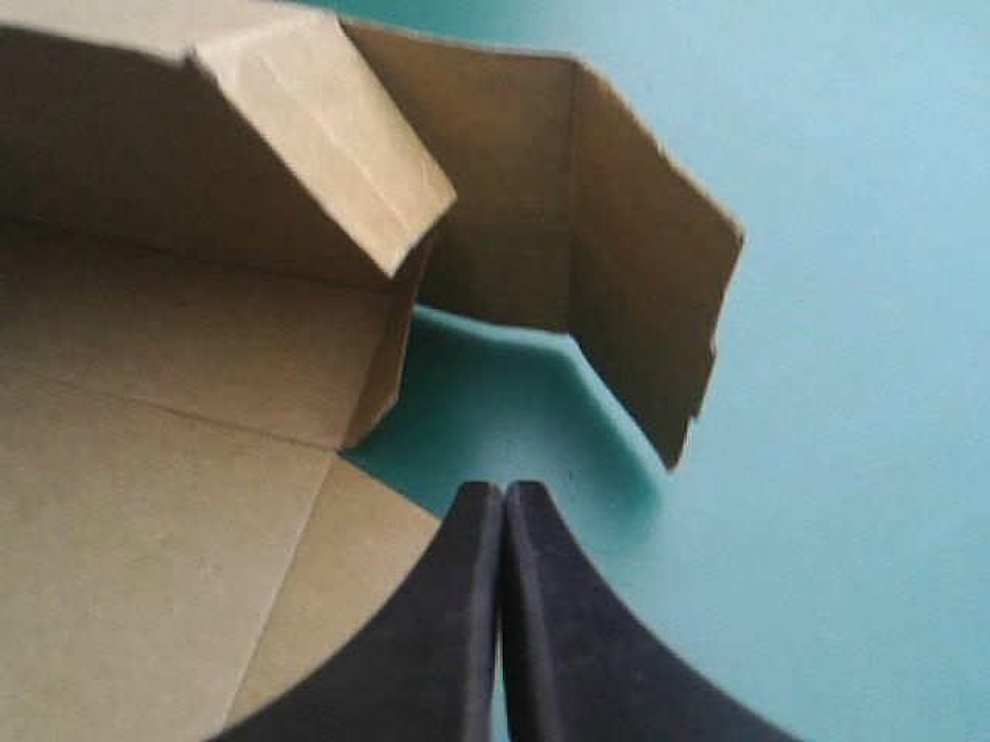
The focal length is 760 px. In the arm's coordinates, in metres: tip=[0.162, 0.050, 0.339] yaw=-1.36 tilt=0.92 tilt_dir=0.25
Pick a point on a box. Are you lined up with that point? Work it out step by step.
Box: pixel (249, 228)
Spot straight below the gripper: (516, 715)
Gap right in the picture ≈ -0.140 m
Gap up in the picture ≈ 0.223 m
Picture right, in the arm's axes = (cos(yaw), sin(yaw)) = (cos(-1.36), sin(-1.36)) = (0.209, -0.978)
Picture up, in the arm's axes = (-sin(yaw), cos(yaw)) = (0.978, 0.209)
Move = gap right · picture right + gap up · picture up = -0.140 · (0.209, -0.978) + 0.223 · (0.978, 0.209) = (0.189, 0.184) m
Goal = tip + move = (0.162, 0.050) + (0.189, 0.184) = (0.351, 0.234) m
Distance to move = √(0.189² + 0.184²) = 0.264 m
Lined up (within 0.02 m)? 0.264 ≥ 0.02, so no
